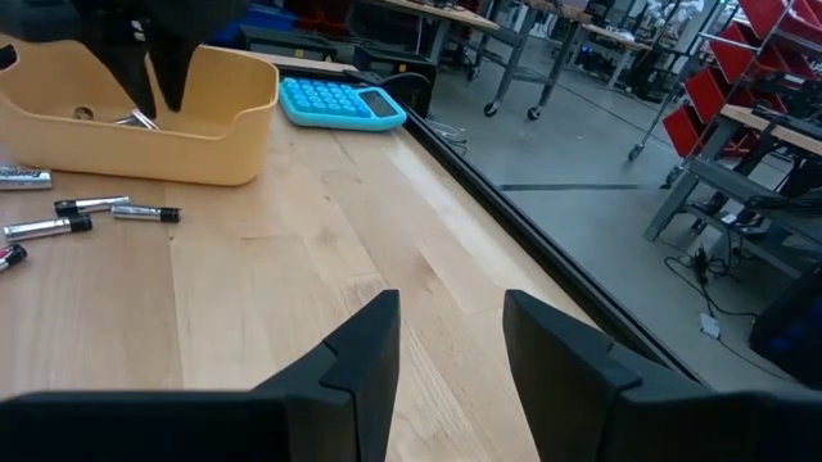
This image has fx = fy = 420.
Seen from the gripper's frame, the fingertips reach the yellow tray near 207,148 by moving 18.1 centimetres to the left, 0.1 centimetres up and 24.6 centimetres forward.
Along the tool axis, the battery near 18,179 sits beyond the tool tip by 19.0 centimetres.
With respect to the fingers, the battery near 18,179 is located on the left.
